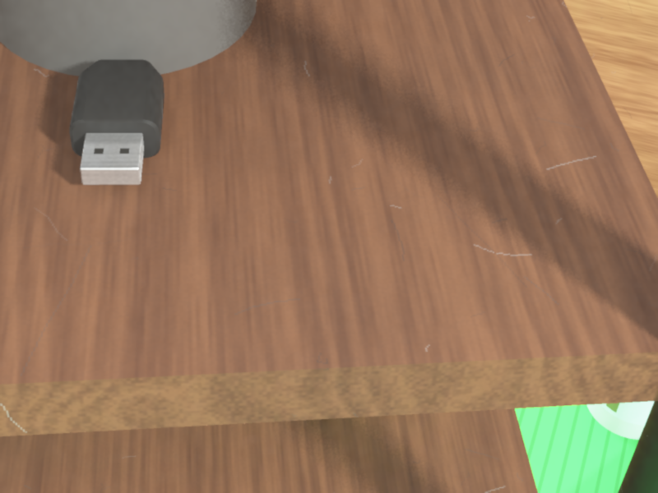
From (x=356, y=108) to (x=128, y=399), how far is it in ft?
0.30

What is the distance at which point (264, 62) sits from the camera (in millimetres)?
267

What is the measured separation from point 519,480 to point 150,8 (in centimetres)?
18.4

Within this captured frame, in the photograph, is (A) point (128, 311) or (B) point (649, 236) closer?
(A) point (128, 311)

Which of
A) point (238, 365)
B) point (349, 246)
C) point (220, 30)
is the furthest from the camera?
point (220, 30)

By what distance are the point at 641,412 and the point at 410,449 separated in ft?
1.22

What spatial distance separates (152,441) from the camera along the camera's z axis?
13.49 inches

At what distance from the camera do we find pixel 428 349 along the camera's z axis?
202 mm

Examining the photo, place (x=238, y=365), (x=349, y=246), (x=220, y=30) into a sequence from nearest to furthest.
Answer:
(x=238, y=365) < (x=349, y=246) < (x=220, y=30)

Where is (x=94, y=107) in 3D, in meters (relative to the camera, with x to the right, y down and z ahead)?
(-0.050, -0.030, 0.234)

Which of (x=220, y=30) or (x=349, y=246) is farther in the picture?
(x=220, y=30)

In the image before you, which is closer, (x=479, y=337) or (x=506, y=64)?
(x=479, y=337)

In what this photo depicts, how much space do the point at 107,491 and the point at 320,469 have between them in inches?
2.55

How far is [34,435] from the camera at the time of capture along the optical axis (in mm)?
342

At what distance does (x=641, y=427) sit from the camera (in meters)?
0.69

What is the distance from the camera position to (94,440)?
1.122 feet

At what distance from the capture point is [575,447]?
687mm

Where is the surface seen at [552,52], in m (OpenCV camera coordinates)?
(0.056, -0.049, 0.275)

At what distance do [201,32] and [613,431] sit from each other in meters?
0.51

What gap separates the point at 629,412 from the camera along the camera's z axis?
678 millimetres

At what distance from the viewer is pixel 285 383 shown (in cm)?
20.0

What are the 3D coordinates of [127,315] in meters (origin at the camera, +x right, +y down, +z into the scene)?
(-0.038, 0.013, 0.205)

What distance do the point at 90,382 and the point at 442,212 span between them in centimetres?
8.1
